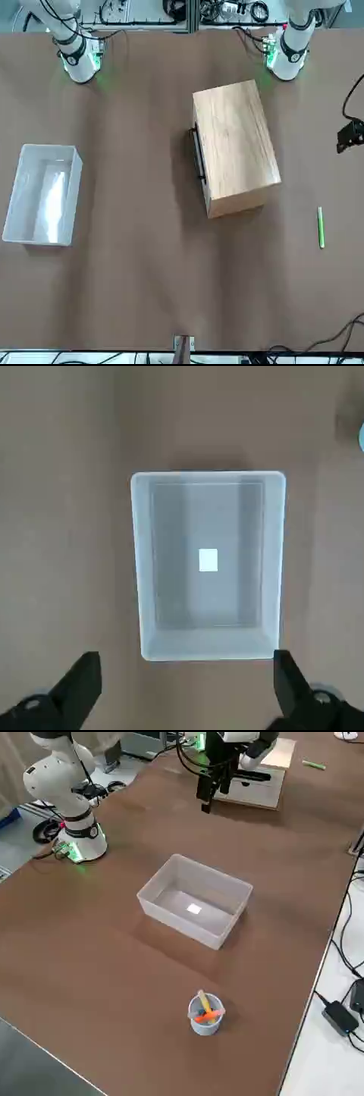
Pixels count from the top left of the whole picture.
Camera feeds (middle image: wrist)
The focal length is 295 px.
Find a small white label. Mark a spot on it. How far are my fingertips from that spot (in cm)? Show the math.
Where the fingertips would meet: at (189, 652), depth ≈ 15.6 cm
Small white label: at (209, 559), depth ≈ 58.1 cm
Ahead = object depth - fingertip depth = 58.1 - 15.6 = 42.5 cm
Right of the fingertips ≈ 1.5 cm
Down from the fingertips ≈ -3.4 cm
Distance = sqrt(ahead^2 + right^2 + down^2) = sqrt(42.5^2 + 1.5^2 + (-3.4)^2) = 42.7 cm
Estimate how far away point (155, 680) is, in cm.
63.0
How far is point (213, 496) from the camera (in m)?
0.557
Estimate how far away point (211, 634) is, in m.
0.594
